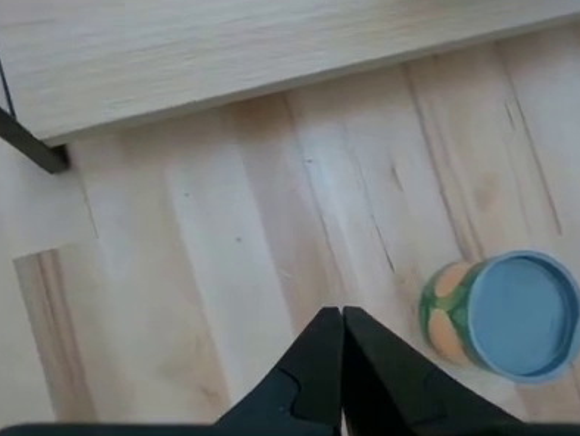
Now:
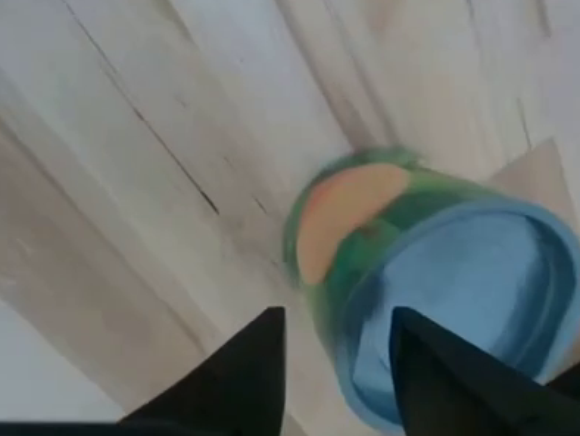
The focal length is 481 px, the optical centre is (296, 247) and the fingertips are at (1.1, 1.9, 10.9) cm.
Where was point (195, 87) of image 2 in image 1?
[398, 211]
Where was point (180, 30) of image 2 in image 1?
[398, 186]
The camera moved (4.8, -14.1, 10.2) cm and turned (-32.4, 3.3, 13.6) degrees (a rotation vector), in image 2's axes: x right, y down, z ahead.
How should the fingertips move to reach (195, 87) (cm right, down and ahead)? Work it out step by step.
Match in image 1: (398, 211)
Lens distortion: small
With the camera's turn undone = (398, 211) rotated by (32.4, -3.3, -13.6) degrees = (339, -135)
Disparity in y = -135 − 87 = -222 px
Pixels from centre = -135 − 247 = -382 px
Depth = (focal length × move down − pixels from centre × move ahead) ÷ disparity = (481 × (-14.1) − (-382) × 10.2) ÷ (-222) = (-6782.1 − (-3896.4)) ÷ (-222) = -2885.7 ÷ (-222) = 13.0 cm
Right of the camera = (x − centre x) × depth ÷ focal length = (195 − 296) × 13.0 ÷ 481 = -2.7 cm
Down from the camera = (y − centre y) × depth ÷ focal length = (87 − 247) × 13.0 ÷ 481 = -4.3 cm
From the fingertips = (right, down, depth) − fingertips = (-2.7, -4.3, 13.0) − (1.1, 1.9, 10.9) = (-3.8, -6.2, 2.1) cm
If I closed now, would that point be between the fingertips? no
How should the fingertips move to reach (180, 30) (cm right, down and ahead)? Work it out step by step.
Match in image 1: (398, 186)
Lens distortion: small
With the camera's turn undone = (398, 186) rotated by (32.4, -3.3, -13.6) degrees = (334, -175)
Disparity in y = -175 − 30 = -205 px
Pixels from centre = -175 − 247 = -422 px
Depth = (focal length × move down − pixels from centre × move ahead) ÷ disparity = (481 × (-14.1) − (-422) × 10.2) ÷ (-205) = (-6782.1 − (-4304.4)) ÷ (-205) = -2477.7 ÷ (-205) = 12.1 cm
Right of the camera = (x − centre x) × depth ÷ focal length = (180 − 296) × 12.1 ÷ 481 = -2.9 cm
Down from the camera = (y − centre y) × depth ÷ focal length = (30 − 247) × 12.1 ÷ 481 = -5.5 cm
From the fingertips = (right, down, depth) − fingertips = (-2.9, -5.5, 12.1) − (1.1, 1.9, 10.9) = (-4.0, -7.4, 1.2) cm
If I closed now, would that point be between the fingertips? no
